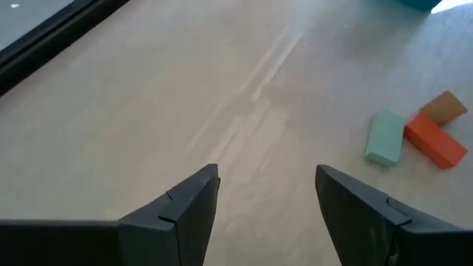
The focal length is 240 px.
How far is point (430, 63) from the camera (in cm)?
32.4
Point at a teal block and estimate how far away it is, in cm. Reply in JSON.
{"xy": [386, 131], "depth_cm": 25.7}
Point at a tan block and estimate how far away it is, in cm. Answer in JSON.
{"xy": [444, 109], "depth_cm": 26.0}
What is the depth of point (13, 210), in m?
0.218
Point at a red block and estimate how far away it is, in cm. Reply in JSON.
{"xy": [437, 145], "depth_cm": 25.3}
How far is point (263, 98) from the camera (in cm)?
28.5
